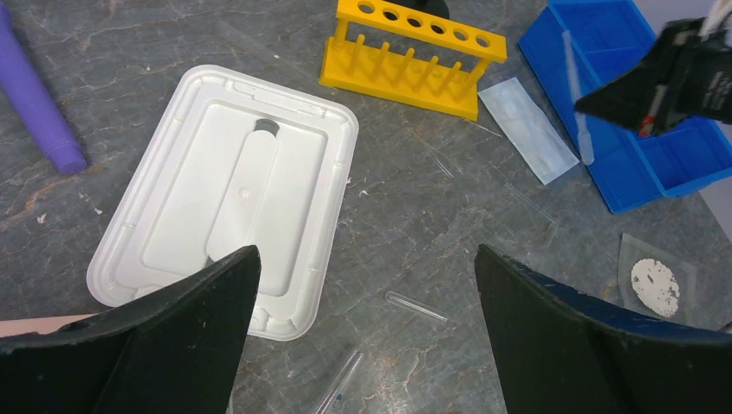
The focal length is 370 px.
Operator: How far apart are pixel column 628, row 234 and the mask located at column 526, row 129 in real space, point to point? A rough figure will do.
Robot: 22 centimetres
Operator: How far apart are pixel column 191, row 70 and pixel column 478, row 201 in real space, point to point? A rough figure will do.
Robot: 40 centimetres
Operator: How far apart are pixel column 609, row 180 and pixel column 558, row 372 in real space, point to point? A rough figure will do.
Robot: 57 centimetres
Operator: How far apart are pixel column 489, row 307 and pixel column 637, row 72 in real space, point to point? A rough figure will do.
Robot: 35 centimetres
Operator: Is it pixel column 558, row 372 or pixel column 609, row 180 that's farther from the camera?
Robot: Pixel column 609, row 180
